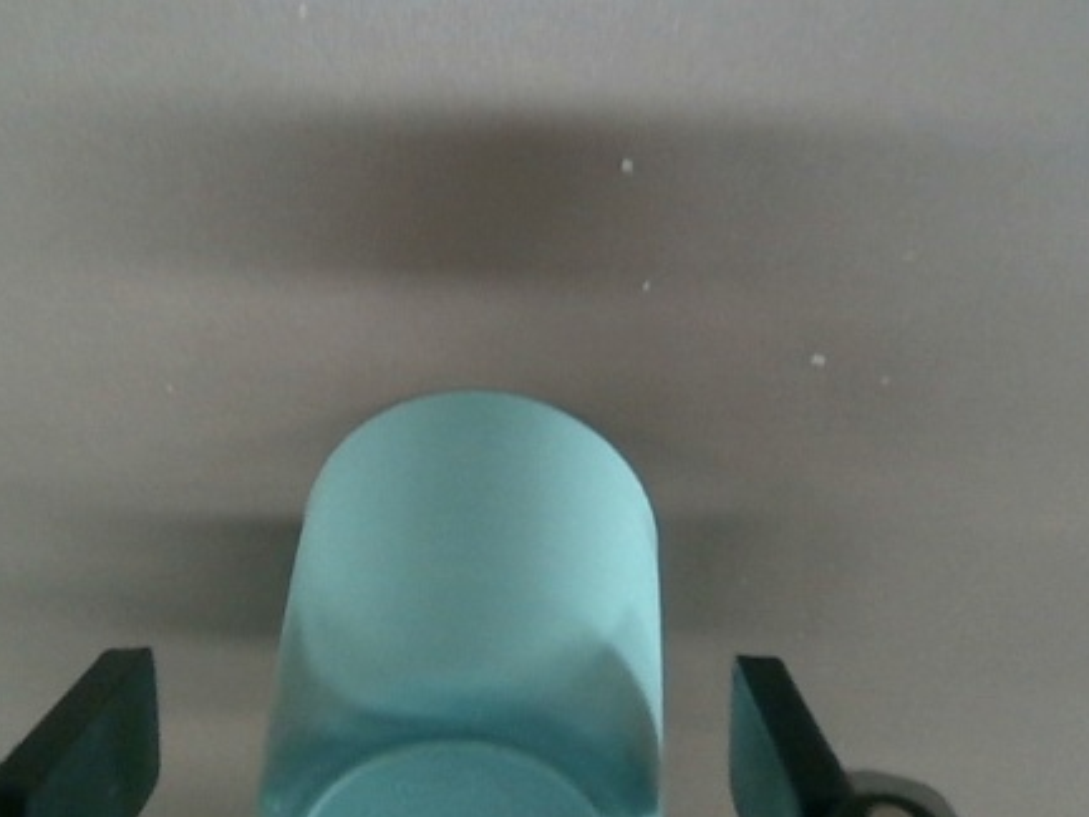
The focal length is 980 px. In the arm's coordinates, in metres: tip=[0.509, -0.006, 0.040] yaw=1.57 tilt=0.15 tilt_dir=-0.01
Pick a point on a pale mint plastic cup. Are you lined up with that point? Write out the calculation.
Pale mint plastic cup: pixel (465, 747)
Spot straight below the gripper: (453, 679)
Error right in the picture ~ 0.004 m
Error up in the picture ~ 0.019 m, ignoring height (the point only appears below the landing spot because of the viewpoint)
Picture right, in the arm's axes = (cos(yaw), sin(yaw)) = (cos(1.57), sin(1.57)) = (0.001, 1.000)
Picture up, in the arm's axes = (-sin(yaw), cos(yaw)) = (-1.000, 0.001)
Move = error right * picture right + error up * picture up = 0.004 * (0.001, 1.000) + 0.019 * (-1.000, 0.001) = (-0.019, 0.004) m
New position = tip + move = (0.509, -0.006) + (-0.019, 0.004) = (0.490, -0.002) m
Length of the move = sqrt((-0.019)**2 + 0.004**2) = 0.019 m
Lined up (within 0.02 m)? 0.019 < 0.02, so yes
